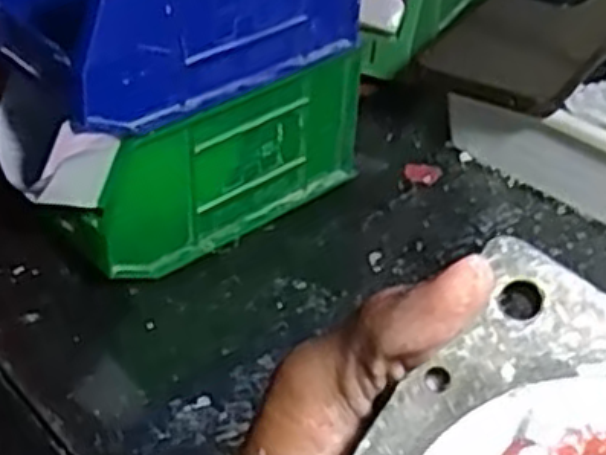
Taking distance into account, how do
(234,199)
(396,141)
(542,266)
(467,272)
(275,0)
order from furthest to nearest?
(396,141)
(234,199)
(275,0)
(542,266)
(467,272)

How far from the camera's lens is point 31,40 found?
424 mm

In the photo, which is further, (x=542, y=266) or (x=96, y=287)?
(x=96, y=287)

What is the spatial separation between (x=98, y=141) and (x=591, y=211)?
26.5 cm

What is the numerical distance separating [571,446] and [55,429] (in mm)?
239

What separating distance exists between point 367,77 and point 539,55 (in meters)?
0.10

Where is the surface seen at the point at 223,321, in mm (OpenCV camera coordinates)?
(-38, 45, 461)

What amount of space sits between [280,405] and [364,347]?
3.2cm

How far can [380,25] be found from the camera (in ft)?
1.96

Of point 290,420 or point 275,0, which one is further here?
point 275,0

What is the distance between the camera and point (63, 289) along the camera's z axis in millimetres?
479

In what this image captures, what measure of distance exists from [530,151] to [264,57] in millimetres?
164

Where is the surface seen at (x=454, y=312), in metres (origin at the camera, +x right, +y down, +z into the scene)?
(0.036, 0.021, 0.238)

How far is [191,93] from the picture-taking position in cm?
44.5

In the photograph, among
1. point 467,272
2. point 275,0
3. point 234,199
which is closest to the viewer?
point 467,272

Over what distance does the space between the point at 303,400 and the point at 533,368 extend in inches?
2.40

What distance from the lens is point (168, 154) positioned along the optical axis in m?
0.45

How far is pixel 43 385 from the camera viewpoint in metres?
0.43

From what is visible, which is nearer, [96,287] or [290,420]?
[290,420]

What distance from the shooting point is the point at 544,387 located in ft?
0.83

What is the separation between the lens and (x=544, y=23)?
1.887 feet

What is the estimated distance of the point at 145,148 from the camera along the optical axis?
439 millimetres

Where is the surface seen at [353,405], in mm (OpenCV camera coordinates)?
(13, 49, 265)
